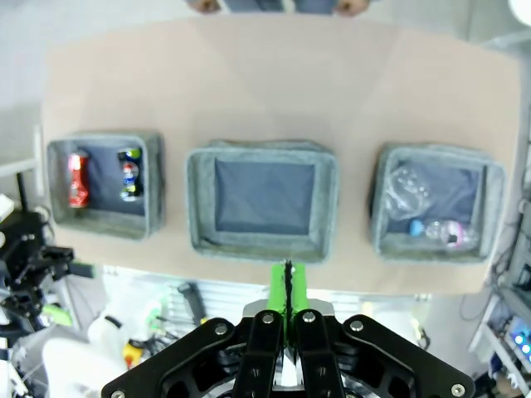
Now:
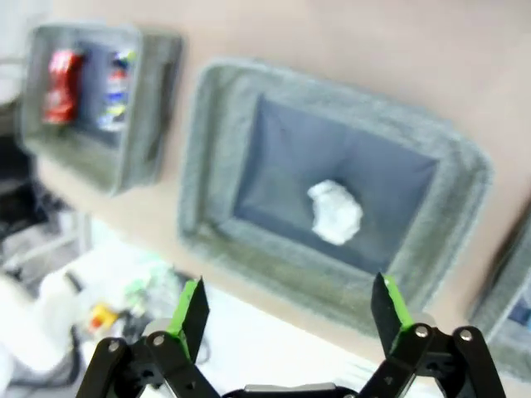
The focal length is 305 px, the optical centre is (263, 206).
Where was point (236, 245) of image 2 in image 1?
[223, 246]
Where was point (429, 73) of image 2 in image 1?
[297, 123]
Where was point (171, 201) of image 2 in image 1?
[175, 234]
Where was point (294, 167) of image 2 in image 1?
[243, 192]
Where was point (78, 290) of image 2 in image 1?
[118, 327]
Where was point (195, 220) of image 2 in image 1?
[198, 238]
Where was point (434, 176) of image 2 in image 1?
[314, 172]
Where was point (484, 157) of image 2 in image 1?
[331, 157]
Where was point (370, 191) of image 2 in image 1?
[285, 191]
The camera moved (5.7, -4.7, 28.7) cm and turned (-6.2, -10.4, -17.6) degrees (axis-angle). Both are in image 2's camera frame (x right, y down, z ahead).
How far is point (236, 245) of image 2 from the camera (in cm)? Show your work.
In image 1: (223, 246)
Lens distortion: small
Corrected for the turn = (223, 246) rotated by (6.2, 10.4, 17.6) degrees = (273, 208)
Disparity in x = 273 - 236 = 37 px
Pixels from centre = 273 - 263 = 10 px
Depth = (focal length · move right - pixels from centre · move ahead) / disparity = (305 · 5.7 - 10 · 28.7) / 37 = (1738.5 - 287) / 37 = 1451.5 / 37 = 39.2 cm
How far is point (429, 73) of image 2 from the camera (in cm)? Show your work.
In image 1: (297, 123)
Lens distortion: too large to triangulate
Depth by eye ≈ 25.9 cm
